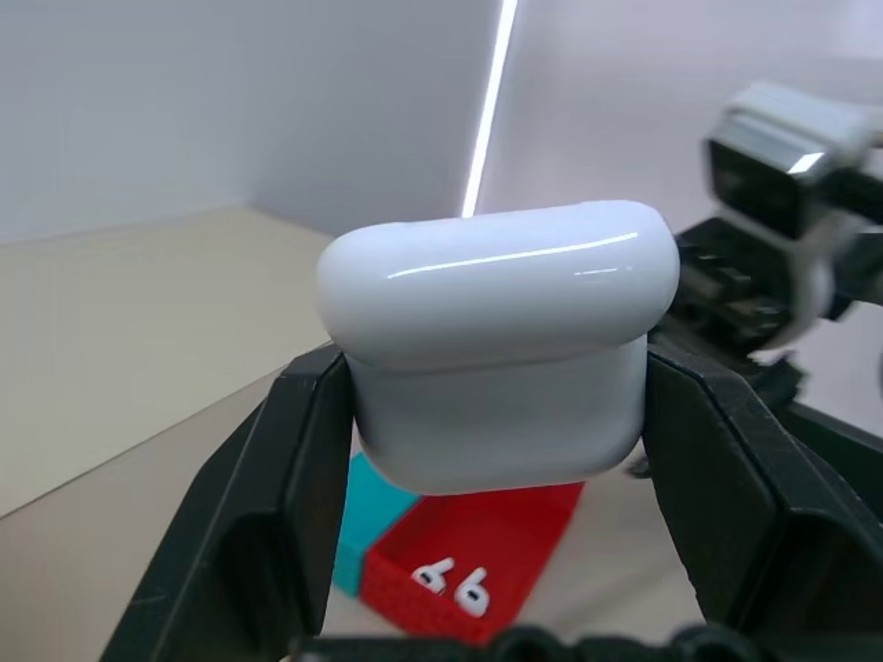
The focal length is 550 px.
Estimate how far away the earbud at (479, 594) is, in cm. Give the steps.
True size: about 1.6 cm
Opposite edges: (465, 580), (489, 604)
Apparent size = sqrt((489 - 465)^2 + (604 - 580)^2) = 34 px
Distance = focal length * true size / apparent size = 550 * 1.6 / 34 = 25.9 cm
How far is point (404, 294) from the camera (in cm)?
7.6
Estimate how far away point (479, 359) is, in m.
0.081
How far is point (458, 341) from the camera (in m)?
0.078
